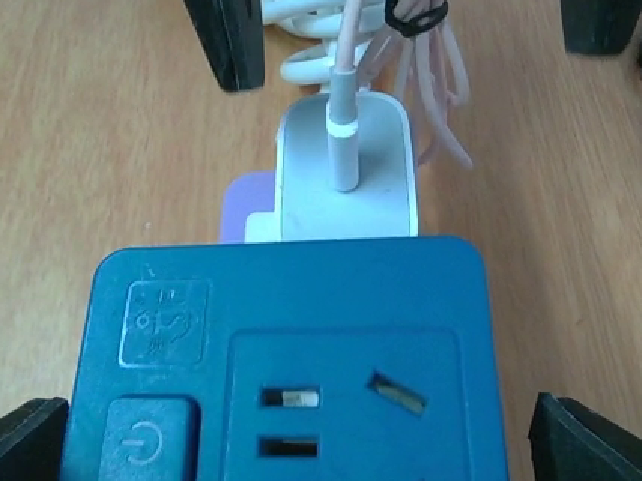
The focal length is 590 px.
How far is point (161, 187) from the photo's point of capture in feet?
0.676

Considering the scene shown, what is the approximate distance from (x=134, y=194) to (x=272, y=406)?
14.5cm

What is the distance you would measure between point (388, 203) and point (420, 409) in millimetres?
47

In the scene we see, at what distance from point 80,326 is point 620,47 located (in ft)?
0.535

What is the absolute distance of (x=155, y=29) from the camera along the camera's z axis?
0.242 meters

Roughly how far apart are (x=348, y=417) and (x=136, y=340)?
3.2 cm

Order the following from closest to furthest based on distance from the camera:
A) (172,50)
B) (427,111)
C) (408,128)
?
(408,128) < (427,111) < (172,50)

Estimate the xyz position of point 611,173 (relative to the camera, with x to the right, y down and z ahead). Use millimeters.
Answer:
(96, -22, 199)

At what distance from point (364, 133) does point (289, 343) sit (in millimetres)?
56

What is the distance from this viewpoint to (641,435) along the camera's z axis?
16.2 cm

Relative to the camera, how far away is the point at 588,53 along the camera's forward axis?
0.103m

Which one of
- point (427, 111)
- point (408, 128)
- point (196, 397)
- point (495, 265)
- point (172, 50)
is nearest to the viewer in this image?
point (196, 397)

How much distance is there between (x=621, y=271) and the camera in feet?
0.600

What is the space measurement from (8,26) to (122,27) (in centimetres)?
5.3

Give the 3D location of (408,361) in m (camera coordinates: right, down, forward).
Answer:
(0.011, 0.016, 0.079)

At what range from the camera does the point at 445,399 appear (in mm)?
77

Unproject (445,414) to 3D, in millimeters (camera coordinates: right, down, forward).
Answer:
(16, 22, 76)

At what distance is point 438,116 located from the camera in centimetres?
15.3

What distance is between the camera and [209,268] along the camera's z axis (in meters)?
0.088

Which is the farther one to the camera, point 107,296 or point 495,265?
point 495,265

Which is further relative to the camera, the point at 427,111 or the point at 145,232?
the point at 145,232

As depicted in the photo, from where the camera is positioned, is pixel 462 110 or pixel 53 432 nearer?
pixel 53 432

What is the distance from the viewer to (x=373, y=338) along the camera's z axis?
0.265ft
